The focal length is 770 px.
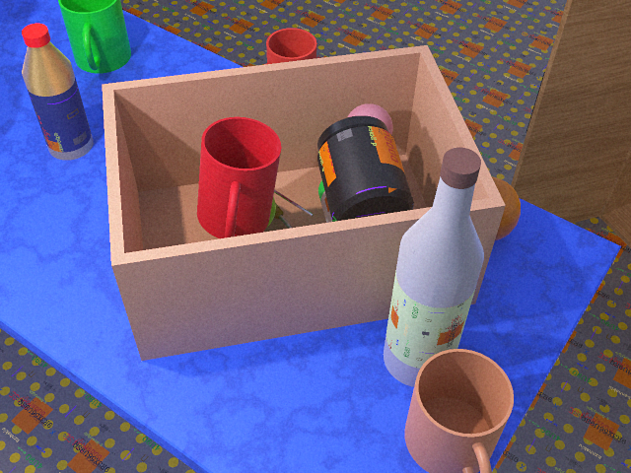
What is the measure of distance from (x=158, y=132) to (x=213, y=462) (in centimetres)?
39.0

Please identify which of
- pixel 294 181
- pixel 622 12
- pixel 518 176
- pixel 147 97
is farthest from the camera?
pixel 518 176

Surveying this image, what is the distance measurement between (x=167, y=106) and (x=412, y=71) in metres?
0.294

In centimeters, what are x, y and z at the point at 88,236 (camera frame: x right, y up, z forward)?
(-27.8, -0.1, 94.2)

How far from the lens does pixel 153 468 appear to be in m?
1.492

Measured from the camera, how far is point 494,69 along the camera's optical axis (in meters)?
2.281

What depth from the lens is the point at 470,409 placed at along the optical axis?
0.798m

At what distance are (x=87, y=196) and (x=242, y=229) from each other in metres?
0.264

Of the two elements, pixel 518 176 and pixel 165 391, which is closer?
pixel 165 391

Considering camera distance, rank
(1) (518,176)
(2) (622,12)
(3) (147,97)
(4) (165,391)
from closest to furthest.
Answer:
(4) (165,391) < (3) (147,97) < (2) (622,12) < (1) (518,176)

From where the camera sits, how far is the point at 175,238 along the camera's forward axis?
0.938 meters

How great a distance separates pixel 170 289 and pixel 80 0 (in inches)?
23.06

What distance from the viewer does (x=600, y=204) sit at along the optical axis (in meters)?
1.876

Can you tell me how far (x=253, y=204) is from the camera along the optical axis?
2.657 ft

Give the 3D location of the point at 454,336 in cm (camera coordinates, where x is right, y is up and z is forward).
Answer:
(13.5, -9.7, 75.2)

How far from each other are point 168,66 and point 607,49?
842 mm

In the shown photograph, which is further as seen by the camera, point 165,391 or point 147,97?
point 147,97

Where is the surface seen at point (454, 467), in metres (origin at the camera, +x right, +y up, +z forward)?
(0.131, -0.219, 0.732)

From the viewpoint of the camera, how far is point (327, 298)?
0.815m

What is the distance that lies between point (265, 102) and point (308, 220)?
15.3 cm

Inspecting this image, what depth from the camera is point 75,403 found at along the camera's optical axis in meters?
1.577

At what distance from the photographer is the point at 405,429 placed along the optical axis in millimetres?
776

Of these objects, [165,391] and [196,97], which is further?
[196,97]
